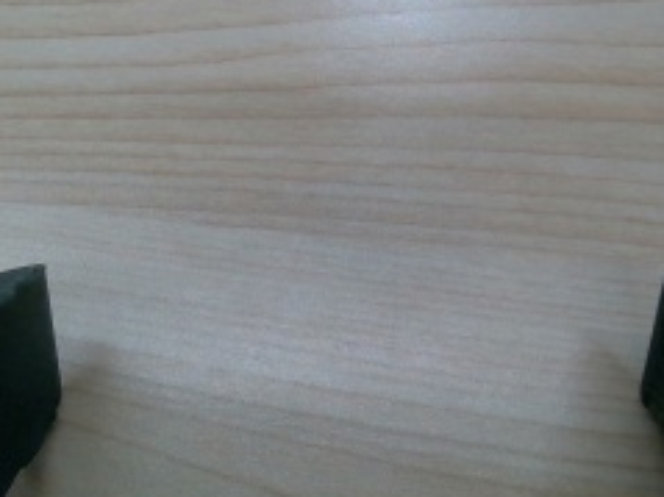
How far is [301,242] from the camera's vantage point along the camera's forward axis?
0.356 feet

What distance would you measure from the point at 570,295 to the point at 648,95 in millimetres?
51

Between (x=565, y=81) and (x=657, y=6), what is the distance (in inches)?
1.32

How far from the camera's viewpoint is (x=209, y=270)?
10.5 centimetres

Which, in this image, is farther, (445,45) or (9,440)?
(445,45)

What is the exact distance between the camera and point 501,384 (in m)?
0.10

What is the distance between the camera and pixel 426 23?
13.3 cm

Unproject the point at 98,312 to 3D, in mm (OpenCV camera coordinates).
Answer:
(-40, 11, 101)

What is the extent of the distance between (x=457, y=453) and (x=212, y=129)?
7.4 cm

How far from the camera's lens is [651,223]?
4.51 inches

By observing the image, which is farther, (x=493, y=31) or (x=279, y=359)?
(x=493, y=31)

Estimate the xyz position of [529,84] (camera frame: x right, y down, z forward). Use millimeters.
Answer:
(41, -34, 127)

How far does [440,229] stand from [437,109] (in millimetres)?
27

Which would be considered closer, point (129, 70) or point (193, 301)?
point (193, 301)

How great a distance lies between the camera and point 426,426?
96 millimetres

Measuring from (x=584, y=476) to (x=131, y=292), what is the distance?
78 mm

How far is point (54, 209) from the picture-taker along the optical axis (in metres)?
0.11

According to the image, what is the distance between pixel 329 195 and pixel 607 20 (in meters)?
0.08

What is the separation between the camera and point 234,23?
13.1 centimetres

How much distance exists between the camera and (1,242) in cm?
10.5

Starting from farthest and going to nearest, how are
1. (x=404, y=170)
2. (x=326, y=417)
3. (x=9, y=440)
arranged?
(x=404, y=170) → (x=326, y=417) → (x=9, y=440)

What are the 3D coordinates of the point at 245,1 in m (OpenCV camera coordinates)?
(-0.019, -0.055, 0.134)

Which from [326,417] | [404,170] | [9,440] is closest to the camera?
[9,440]
